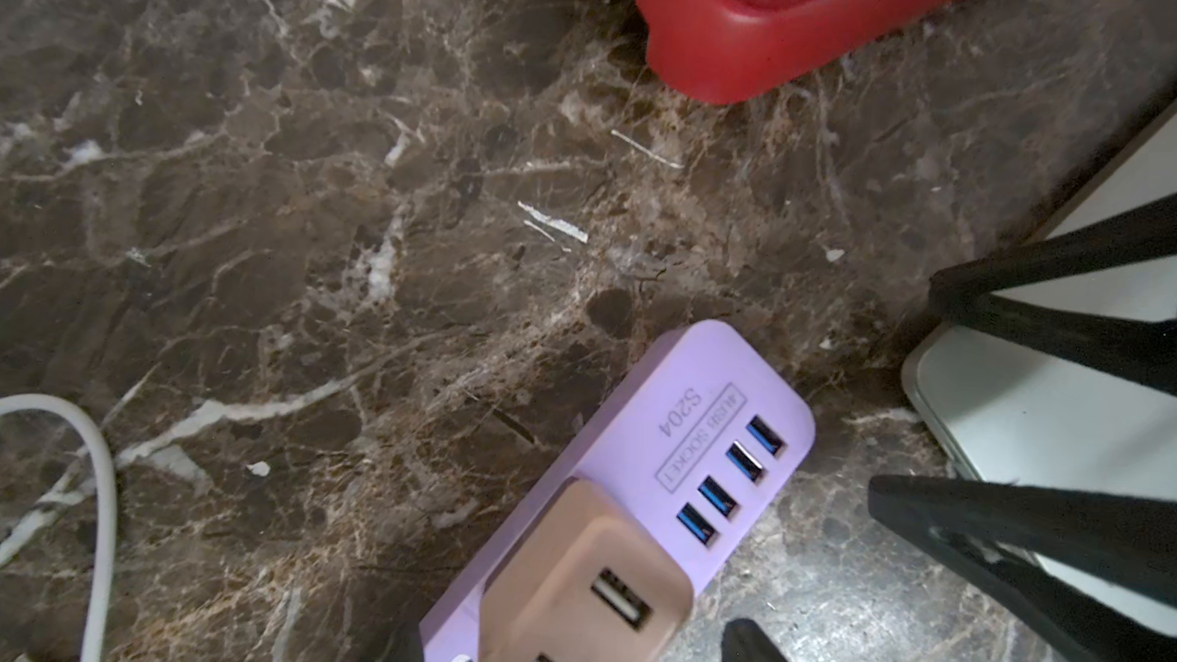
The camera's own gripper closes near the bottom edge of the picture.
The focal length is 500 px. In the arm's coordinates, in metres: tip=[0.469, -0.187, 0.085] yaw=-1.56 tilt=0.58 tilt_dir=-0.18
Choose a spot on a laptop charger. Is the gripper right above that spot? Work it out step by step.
Laptop charger: at (579, 629)
Where the gripper would land: (567, 645)
Offset right in the picture ≈ 0.001 m
Offset up in the picture ≈ 0.005 m
Picture right, in the arm's axes = (cos(yaw), sin(yaw)) = (cos(-1.56), sin(-1.56)) = (0.011, -1.000)
Picture up, in the arm's axes = (-sin(yaw), cos(yaw)) = (1.000, 0.011)
Move = offset right × picture right + offset up × picture up = 0.001 × (0.011, -1.000) + 0.005 × (1.000, 0.011) = (0.005, -0.001) m
Goal = tip + move = (0.469, -0.187) + (0.005, -0.001) = (0.474, -0.188) m
Distance to move = √(0.005² + (-0.001)²) = 0.005 m
Lined up (within 0.02 m)? 0.005 < 0.02, so yes
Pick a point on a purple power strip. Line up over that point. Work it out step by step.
Purple power strip: at (710, 412)
Where the gripper would land: (567, 645)
Offset right in the picture ≈ 0.046 m
Offset up in the picture ≈ 0.042 m
Picture right, in the arm's axes = (cos(yaw), sin(yaw)) = (cos(-1.56), sin(-1.56)) = (0.011, -1.000)
Picture up, in the arm's axes = (-sin(yaw), cos(yaw)) = (1.000, 0.011)
Move = offset right × picture right + offset up × picture up = 0.046 × (0.011, -1.000) + 0.042 × (1.000, 0.011) = (0.043, -0.046) m
Goal = tip + move = (0.469, -0.187) + (0.043, -0.046) = (0.512, -0.233) m
Distance to move = √(0.043² + (-0.046)²) = 0.063 m
Lined up already (within 0.02 m)? 0.063 ≥ 0.02, so no
